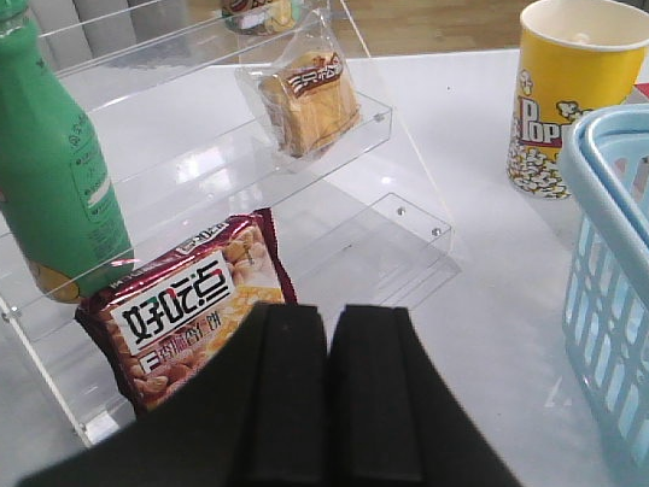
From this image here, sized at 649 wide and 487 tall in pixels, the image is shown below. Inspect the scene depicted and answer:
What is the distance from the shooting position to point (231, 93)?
2.698 feet

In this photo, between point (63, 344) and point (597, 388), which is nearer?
point (597, 388)

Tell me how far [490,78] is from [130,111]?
497 mm

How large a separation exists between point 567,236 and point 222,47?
370 mm

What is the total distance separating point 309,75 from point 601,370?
30.7cm

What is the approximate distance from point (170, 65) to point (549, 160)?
37.7cm

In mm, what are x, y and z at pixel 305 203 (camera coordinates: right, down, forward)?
(-20, -43, 632)

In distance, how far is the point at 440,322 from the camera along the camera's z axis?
50.7cm

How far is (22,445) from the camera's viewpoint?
43.7 centimetres

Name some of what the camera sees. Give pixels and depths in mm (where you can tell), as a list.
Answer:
- maroon snack packet (192,314): 394 mm
- green bottle (35,150): 323 mm
- acrylic shelf (415,209)
- bread (309,100): 475 mm

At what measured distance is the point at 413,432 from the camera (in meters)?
0.079

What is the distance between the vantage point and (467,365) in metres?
0.474

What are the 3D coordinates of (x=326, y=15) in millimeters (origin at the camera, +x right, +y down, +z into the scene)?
(2, -198, 505)

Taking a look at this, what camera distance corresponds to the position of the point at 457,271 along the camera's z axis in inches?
21.66

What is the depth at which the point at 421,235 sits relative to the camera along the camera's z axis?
0.587m

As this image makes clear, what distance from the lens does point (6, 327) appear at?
518mm

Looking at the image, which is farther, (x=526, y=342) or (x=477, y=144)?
(x=477, y=144)
